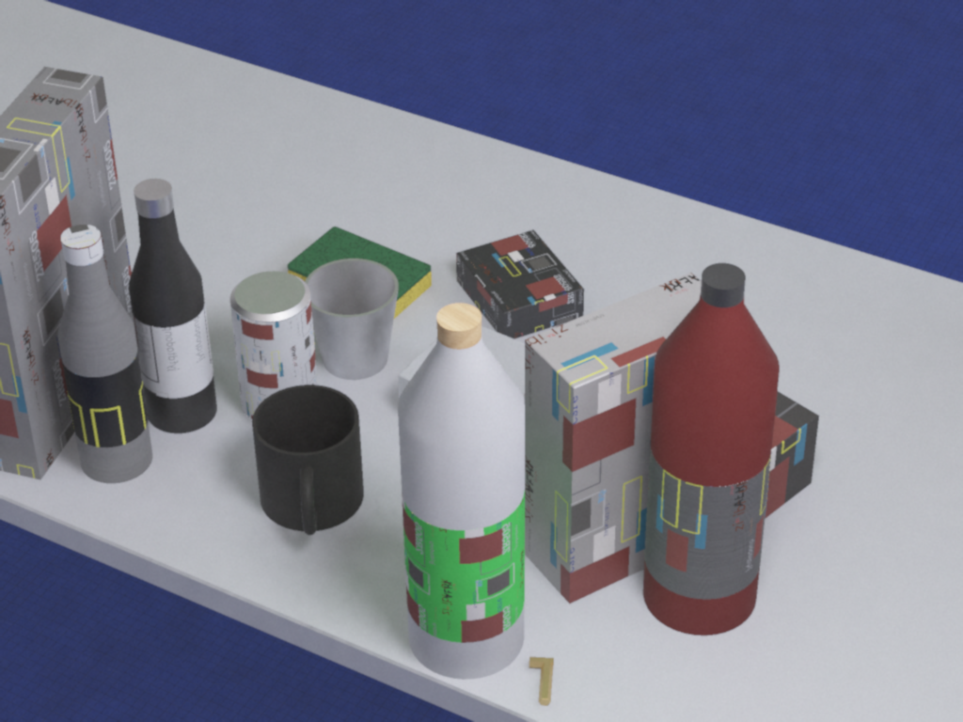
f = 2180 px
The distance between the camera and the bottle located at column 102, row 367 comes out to 1.71 m.
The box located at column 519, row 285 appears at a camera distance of 1.93 m.
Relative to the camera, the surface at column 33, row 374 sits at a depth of 1.74 m.
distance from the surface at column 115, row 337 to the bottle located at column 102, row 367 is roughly 0.03 m
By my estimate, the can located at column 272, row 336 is 1.77 m from the camera.
